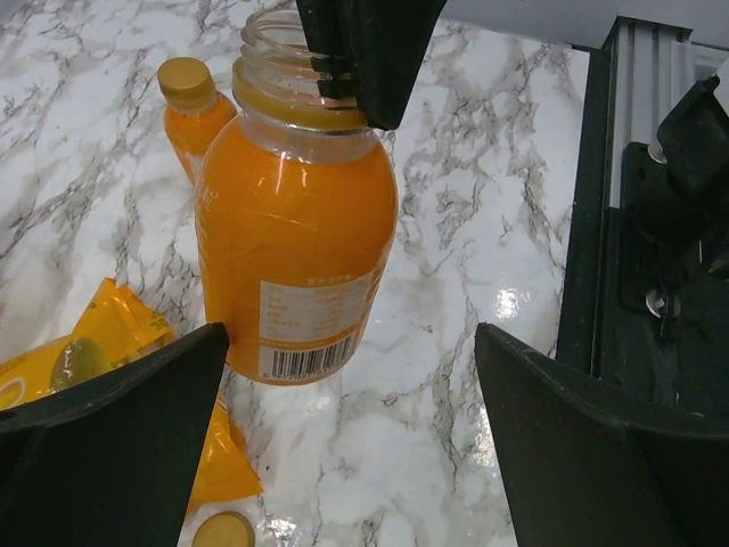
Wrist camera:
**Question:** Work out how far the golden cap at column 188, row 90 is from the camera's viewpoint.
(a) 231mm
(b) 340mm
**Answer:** b

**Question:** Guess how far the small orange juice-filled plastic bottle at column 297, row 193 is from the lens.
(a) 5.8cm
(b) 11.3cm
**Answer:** b

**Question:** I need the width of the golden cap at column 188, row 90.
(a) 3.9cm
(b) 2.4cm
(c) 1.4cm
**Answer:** a

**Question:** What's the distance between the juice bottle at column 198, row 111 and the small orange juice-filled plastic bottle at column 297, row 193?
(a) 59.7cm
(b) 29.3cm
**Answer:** b

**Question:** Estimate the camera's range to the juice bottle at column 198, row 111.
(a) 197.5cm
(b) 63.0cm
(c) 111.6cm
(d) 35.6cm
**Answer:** d

